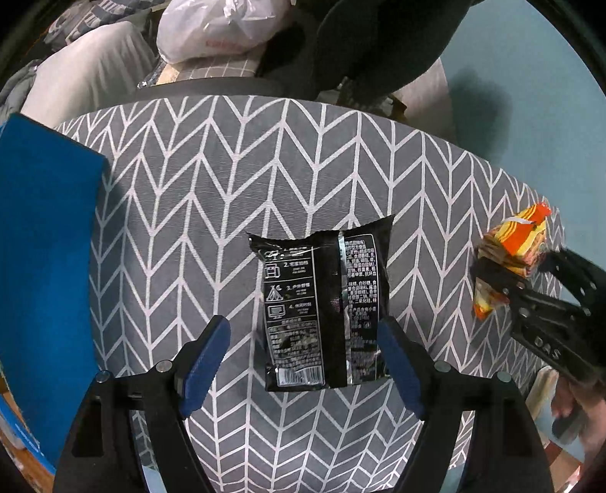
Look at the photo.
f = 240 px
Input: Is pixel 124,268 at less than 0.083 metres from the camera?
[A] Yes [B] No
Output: [B]
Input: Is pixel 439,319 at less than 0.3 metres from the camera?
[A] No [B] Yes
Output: [B]
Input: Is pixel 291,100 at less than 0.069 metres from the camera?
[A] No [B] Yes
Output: [A]
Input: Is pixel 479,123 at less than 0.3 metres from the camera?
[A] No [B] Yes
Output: [A]
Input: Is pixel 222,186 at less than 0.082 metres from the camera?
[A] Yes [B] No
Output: [B]
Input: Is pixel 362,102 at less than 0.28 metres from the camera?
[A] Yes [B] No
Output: [B]
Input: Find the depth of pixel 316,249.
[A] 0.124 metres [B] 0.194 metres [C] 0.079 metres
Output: [A]
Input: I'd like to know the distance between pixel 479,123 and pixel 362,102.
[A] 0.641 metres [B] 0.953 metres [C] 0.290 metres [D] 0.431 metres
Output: [C]
